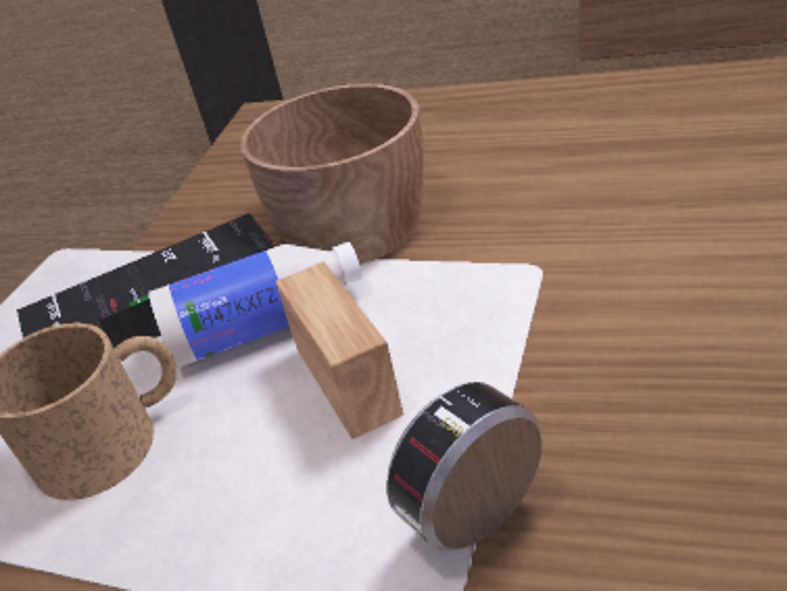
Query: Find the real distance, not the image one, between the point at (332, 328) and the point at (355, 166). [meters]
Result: 0.15 m
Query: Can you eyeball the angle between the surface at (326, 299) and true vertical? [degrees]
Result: 90°
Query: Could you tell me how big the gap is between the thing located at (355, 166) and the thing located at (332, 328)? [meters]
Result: 0.07 m
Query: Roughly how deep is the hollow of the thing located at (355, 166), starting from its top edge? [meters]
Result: 0.09 m
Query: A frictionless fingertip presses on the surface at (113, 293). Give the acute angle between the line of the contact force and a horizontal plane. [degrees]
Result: 90°
